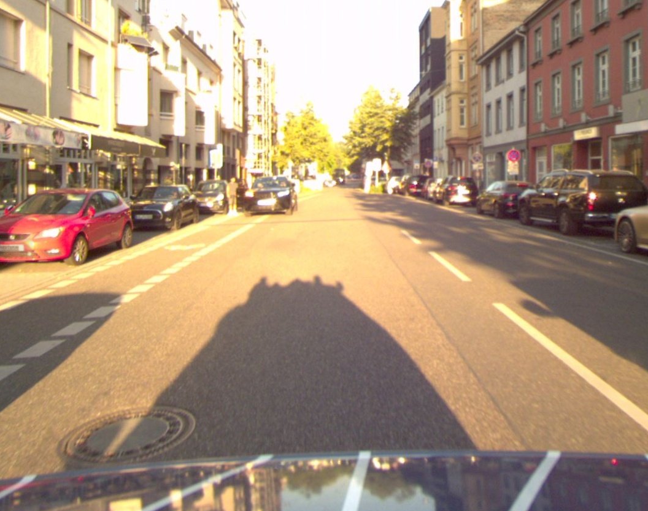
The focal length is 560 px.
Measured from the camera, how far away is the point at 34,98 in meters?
18.0

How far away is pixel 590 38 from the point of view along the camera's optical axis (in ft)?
68.6

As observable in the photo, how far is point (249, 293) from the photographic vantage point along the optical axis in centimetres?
827

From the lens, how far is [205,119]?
1583 inches

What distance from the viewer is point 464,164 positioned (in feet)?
141

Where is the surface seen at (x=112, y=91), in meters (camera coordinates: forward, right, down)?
(24.01, -8.96, -7.11)

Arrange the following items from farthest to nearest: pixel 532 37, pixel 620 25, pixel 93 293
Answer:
1. pixel 532 37
2. pixel 620 25
3. pixel 93 293

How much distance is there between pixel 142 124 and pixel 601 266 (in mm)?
21344

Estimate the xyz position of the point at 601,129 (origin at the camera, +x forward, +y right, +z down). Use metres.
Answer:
(20.50, 10.91, -4.86)

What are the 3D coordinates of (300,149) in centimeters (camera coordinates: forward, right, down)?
(5168, -192, -997)

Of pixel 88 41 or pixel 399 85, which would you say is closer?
pixel 88 41

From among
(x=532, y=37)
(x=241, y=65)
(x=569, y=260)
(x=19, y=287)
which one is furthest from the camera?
(x=241, y=65)

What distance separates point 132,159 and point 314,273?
20.3 metres

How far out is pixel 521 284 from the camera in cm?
812

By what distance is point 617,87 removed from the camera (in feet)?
62.5

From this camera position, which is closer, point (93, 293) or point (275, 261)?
point (93, 293)

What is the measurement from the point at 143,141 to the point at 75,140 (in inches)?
314

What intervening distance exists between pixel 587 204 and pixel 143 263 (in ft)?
34.1

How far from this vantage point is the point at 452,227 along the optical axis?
56.8 ft

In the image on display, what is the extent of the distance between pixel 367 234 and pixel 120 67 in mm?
15904

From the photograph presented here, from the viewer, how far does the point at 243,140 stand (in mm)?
57998

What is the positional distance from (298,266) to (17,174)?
40.6 ft

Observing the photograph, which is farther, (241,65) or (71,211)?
(241,65)
